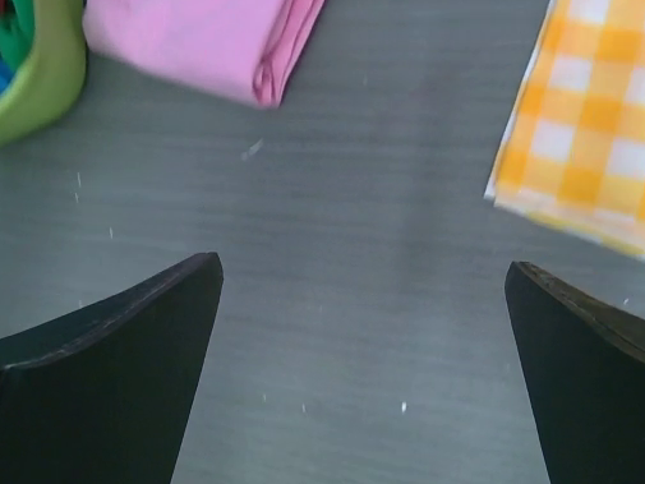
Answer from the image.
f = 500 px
Panning which way, left or right, would be sensible if you want the pink tee centred in the shot?
Answer:
left
In the camera view, which side of the pink tee, left or right, faces away from the gripper?
Answer:
left
Say the orange-and-white checked cloth near [639, 148] is blown rightward. Does it drift toward the middle or the edge of the image?
Answer:
the edge
